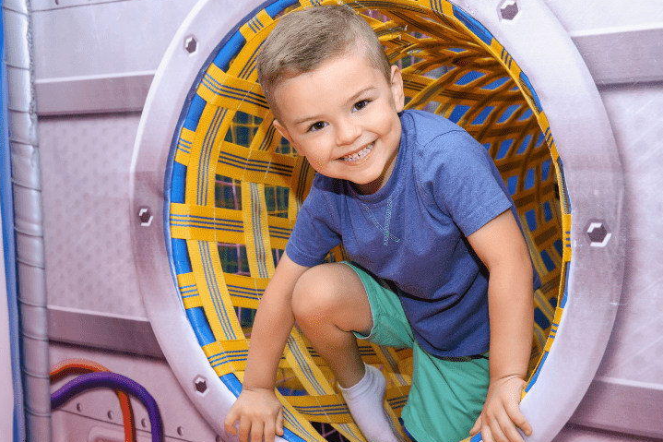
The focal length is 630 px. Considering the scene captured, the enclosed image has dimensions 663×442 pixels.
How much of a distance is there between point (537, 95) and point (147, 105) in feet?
1.88

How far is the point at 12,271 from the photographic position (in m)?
1.10

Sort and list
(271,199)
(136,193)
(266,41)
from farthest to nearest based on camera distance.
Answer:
(271,199) → (136,193) → (266,41)

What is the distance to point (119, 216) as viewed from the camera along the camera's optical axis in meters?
1.02

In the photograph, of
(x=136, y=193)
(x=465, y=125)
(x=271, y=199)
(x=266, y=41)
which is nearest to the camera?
(x=266, y=41)

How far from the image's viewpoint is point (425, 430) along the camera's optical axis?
1040 mm

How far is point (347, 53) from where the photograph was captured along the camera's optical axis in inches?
30.6

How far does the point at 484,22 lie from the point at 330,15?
197mm

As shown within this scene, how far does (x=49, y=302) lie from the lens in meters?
1.12

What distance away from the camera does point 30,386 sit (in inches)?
43.6

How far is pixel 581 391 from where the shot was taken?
0.69 m

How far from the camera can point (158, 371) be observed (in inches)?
39.6

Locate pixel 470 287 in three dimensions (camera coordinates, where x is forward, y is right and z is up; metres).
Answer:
(0.99, 0.22, -0.10)

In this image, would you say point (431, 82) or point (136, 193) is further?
point (431, 82)

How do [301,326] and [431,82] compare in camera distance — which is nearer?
[301,326]

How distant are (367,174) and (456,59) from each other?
0.59 meters

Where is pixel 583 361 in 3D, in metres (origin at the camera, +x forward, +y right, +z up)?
(0.69, 0.28, -0.16)

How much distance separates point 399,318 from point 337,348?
124 millimetres

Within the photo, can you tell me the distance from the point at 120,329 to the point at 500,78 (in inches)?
44.4

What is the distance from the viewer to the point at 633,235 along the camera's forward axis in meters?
0.67

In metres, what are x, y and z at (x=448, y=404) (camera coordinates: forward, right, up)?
(1.02, 0.19, -0.30)

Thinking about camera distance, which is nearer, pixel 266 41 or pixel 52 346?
pixel 266 41

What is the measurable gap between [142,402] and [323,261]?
0.38 metres
